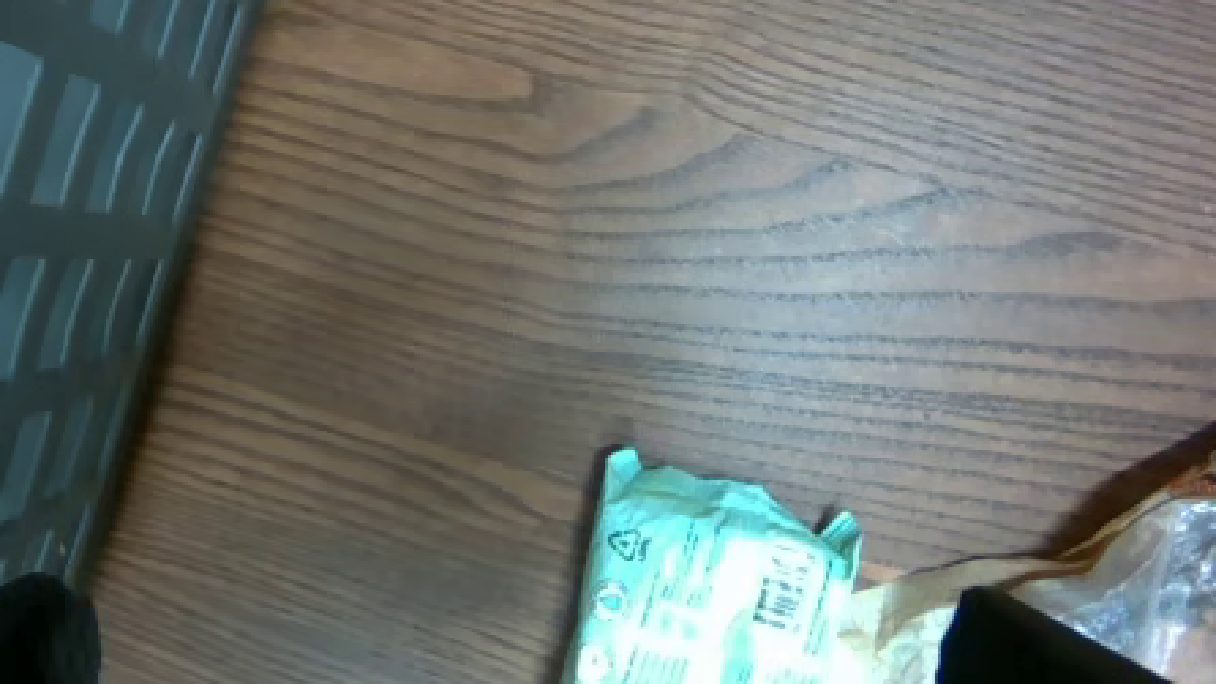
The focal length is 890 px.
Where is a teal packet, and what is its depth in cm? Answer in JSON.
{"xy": [715, 587], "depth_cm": 25.7}
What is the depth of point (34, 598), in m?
0.09
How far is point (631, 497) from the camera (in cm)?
26.6
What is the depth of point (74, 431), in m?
0.25
